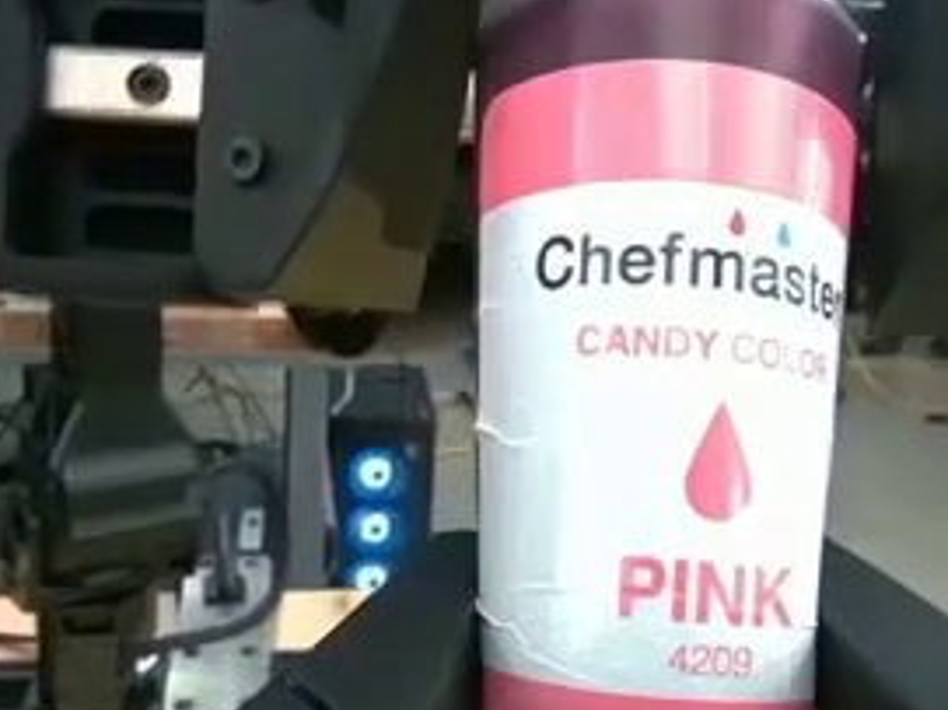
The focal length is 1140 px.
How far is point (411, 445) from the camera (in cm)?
227.8
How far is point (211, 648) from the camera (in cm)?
58.5
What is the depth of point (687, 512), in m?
0.080
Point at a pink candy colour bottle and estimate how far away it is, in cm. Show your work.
Pixel: (687, 372)
Opposite edges: (481, 400), (834, 406)
Size in the image = √((834 − 481)² + (406 − 400)²) = 353 px
True size ≈ 2.7 cm
Depth = focal length × true size / size in the image = 1140 × 2.7 / 353 = 8.7 cm
